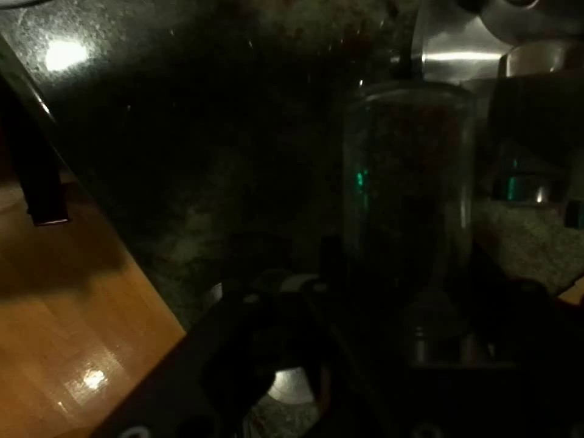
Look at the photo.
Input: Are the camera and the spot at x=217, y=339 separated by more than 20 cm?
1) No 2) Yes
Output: 1
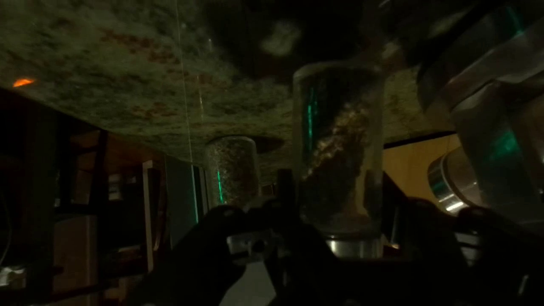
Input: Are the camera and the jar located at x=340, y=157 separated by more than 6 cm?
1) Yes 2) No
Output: 1
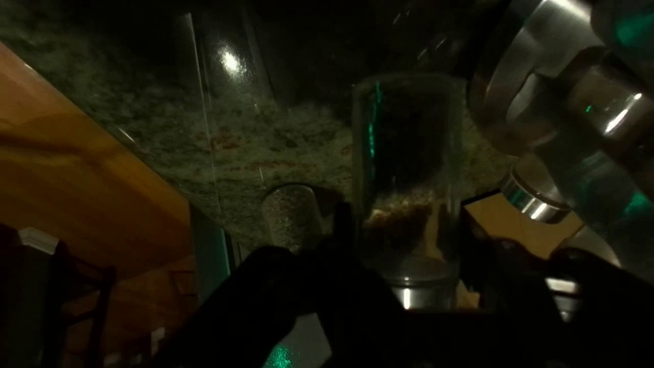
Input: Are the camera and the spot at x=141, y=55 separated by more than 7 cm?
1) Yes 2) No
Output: 1
